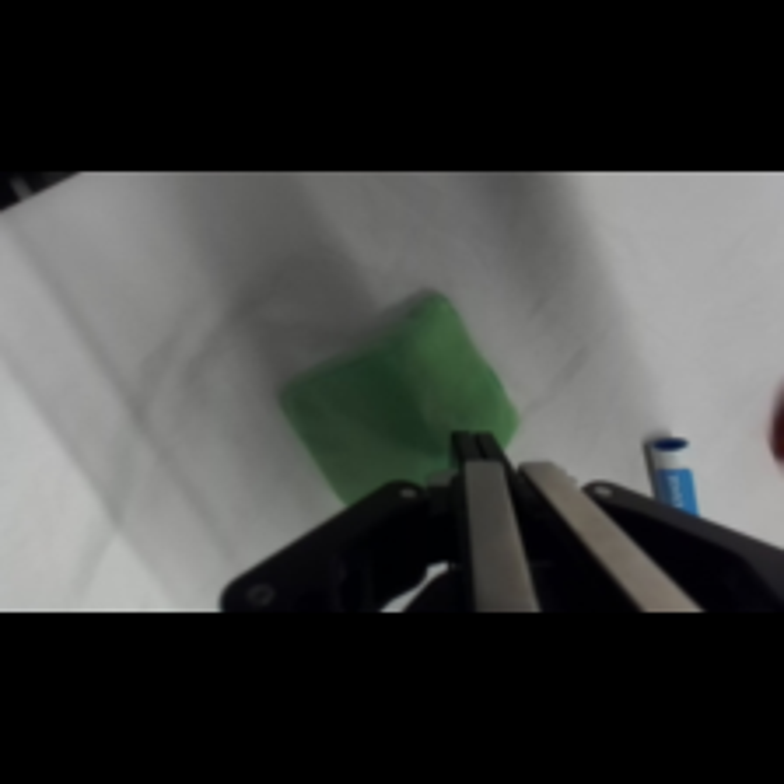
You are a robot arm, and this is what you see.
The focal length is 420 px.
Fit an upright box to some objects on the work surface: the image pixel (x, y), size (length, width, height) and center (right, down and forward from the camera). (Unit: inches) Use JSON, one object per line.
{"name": "green cloth", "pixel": [386, 411], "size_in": [3.8, 3.1, 0.9], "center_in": [0.2, 0.4, 8.1]}

